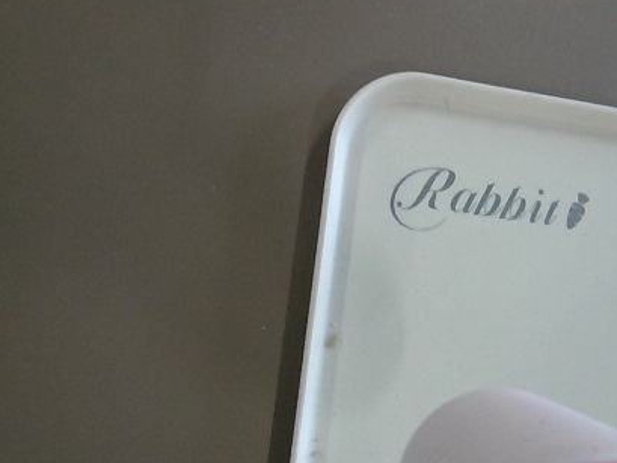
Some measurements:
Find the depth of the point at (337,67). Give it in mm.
286 mm.
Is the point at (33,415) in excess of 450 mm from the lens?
Nope.
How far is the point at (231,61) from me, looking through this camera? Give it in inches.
11.0 in.
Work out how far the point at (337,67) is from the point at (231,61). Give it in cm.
4.3 cm.
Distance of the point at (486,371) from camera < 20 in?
Yep.
